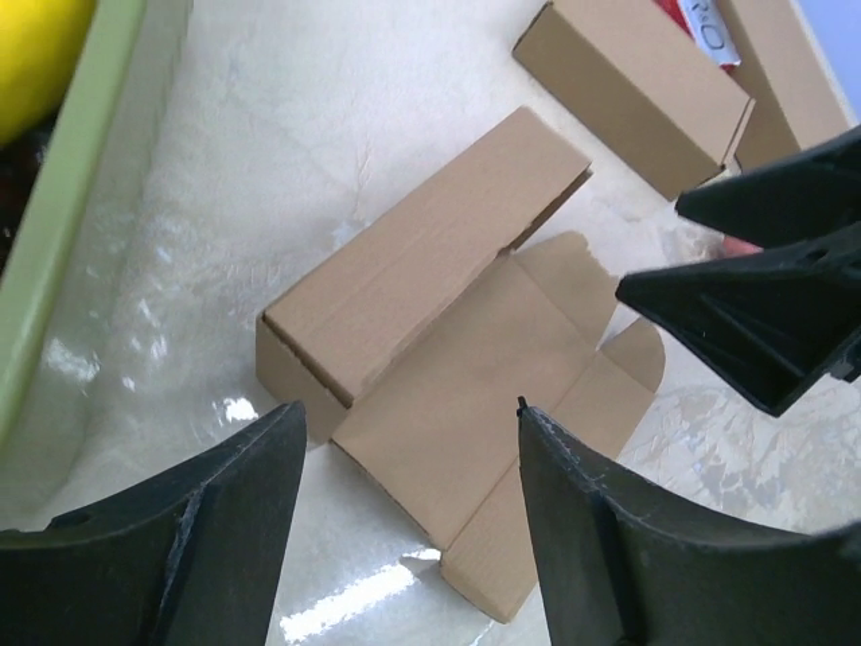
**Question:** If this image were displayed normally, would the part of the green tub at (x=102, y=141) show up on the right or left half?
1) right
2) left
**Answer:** 2

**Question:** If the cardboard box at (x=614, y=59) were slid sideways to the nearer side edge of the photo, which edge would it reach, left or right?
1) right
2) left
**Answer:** 1

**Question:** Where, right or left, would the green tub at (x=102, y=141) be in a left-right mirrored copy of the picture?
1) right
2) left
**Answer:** 1

